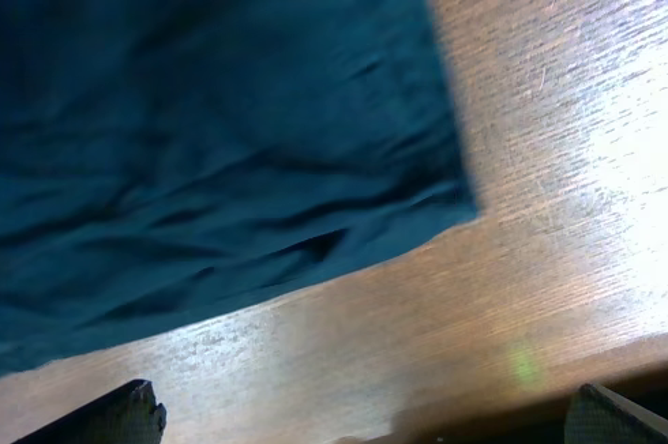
**Question:** Give the horizontal offset in the image from the fingertips to the cloth located at column 195, row 154.
a. 6.5 centimeters to the left
b. 6.5 centimeters to the right
**Answer:** a.

**Question:** What up/down adjustment of the end effector, in its own frame, centers it on the cloth located at column 195, row 154?
a. 3.1 centimeters down
b. 3.1 centimeters up
**Answer:** b.

**Question:** Tell me how much farther the gripper must advance to line up with the cloth located at column 195, row 154.
a. 96.5 centimeters
b. 9.8 centimeters
c. 21.0 centimeters
d. 45.0 centimeters
**Answer:** b.

